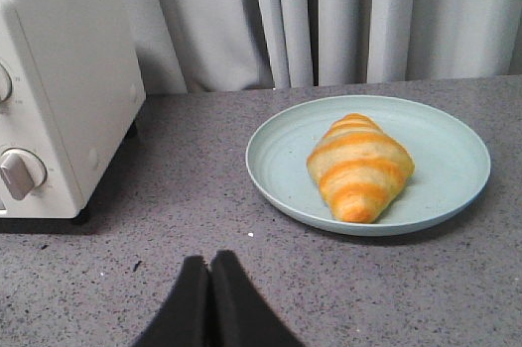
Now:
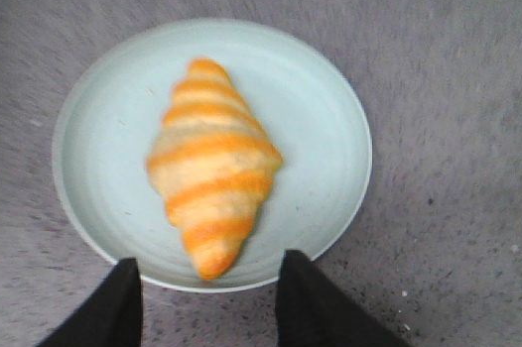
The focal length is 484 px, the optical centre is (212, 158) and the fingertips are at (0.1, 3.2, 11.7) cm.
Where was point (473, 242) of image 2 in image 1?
out of view
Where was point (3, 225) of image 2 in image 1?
[204, 196]
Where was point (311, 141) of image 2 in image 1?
[441, 168]
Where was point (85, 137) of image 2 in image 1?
[264, 155]
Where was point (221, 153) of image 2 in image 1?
[365, 142]
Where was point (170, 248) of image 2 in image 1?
[320, 215]
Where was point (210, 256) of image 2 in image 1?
[351, 207]
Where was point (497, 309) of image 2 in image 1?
out of view
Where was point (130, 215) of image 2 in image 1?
[291, 198]
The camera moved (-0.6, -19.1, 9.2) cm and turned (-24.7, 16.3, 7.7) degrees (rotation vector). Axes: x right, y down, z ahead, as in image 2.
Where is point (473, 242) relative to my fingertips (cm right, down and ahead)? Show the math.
Same point in image 1: out of view, so can't triangulate
Depth by eye ≈ 31.7 cm
Right of the camera ≈ 16.9 cm
Down from the camera ≈ 5.4 cm
Offset = (right, down, depth) - fingertips = (16.9, 5.4, 31.7) - (0.1, 3.2, 11.7) = (16.8, 2.2, 20.0) cm
Would closing now pinch that exact spot? no
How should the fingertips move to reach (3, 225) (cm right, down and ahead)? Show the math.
Same point in image 1: (204, 196)
Lens distortion: small
Without the rotation = (204, 196) rotated by (24.7, -16.3, -7.7) degrees = (45, -13)
Disparity in y = -13 - 225 = -238 px
Pixels from centre = -13 - 158 = -171 px
Depth = (focal length × move down - pixels from centre × move ahead) / disparity = (484 × (-19.1) - (-171) × 9.2) / (-238) = (-9244.4 - (-1573.2)) / (-238) = -7671.2 / (-238) = 32.2 cm
Right of the camera = (x - centre x) × depth / focal length = (3 - 212) × 32.2 / 484 = -13.9 cm
Down from the camera = (y - centre y) × depth / focal length = (225 - 158) × 32.2 / 484 = 4.5 cm
Offset = (right, down, depth) - fingertips = (-13.9, 4.5, 32.2) - (0.1, 3.2, 11.7) = (-14.0, 1.3, 20.5) cm
Would closing now pinch that exact spot? no
